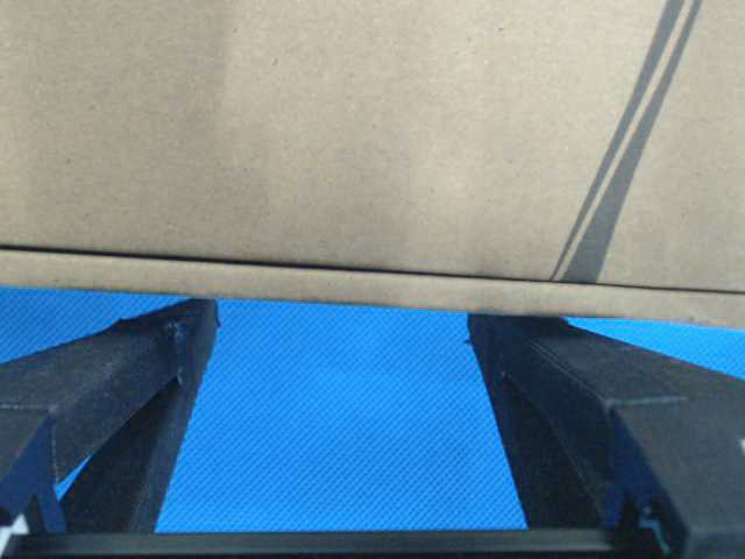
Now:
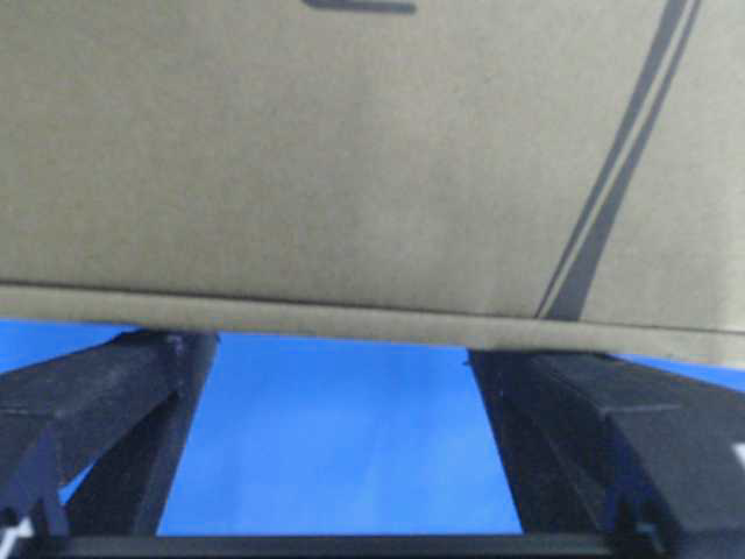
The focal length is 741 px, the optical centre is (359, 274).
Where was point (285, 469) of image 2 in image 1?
out of view
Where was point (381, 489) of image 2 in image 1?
out of view
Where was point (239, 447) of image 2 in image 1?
out of view
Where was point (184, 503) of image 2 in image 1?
out of view
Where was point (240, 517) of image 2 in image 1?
out of view
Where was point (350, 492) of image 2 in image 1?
out of view
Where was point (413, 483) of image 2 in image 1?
out of view
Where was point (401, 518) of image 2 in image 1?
out of view
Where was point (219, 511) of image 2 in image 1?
out of view
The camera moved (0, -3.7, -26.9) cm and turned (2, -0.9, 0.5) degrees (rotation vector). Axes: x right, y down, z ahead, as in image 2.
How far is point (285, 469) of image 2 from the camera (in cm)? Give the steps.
Same point in image 1: out of view, so can't triangulate
Depth ≈ 38.8 cm
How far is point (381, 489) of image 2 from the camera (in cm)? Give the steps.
Same point in image 1: out of view, so can't triangulate
Depth ≈ 38.7 cm
